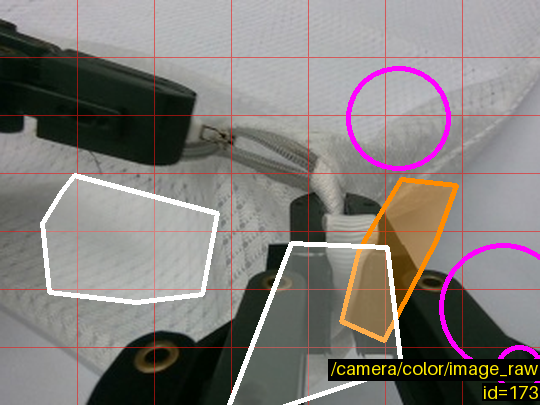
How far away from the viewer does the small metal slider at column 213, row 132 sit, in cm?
14.3 cm.
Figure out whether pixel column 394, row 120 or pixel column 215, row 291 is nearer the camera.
Pixel column 215, row 291.
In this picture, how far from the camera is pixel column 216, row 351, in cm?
6.4 cm.
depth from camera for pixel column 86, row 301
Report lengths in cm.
15.8 cm.
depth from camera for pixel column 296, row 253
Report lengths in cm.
7.8 cm.
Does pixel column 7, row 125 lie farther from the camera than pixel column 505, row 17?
No.
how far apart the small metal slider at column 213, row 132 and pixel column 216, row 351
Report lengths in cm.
9.6 cm.
